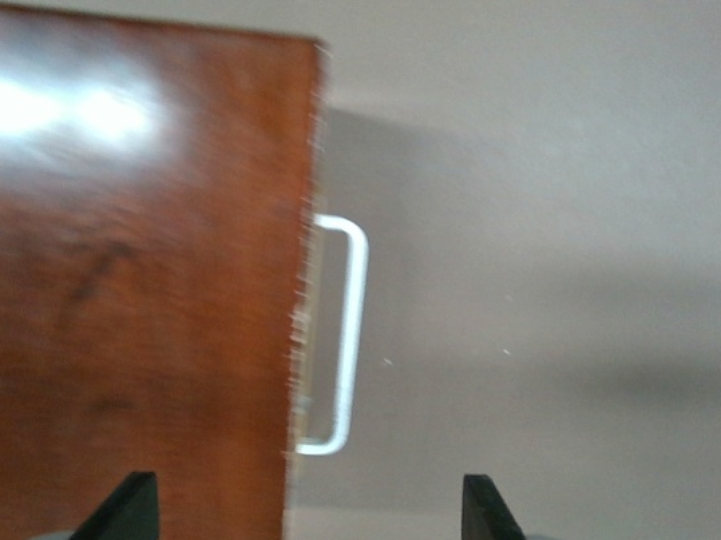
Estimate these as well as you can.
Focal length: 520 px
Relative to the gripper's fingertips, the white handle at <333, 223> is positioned 1 millimetre to the right, 111 millimetres up and 336 millimetres forward.
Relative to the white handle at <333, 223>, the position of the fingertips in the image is lower.
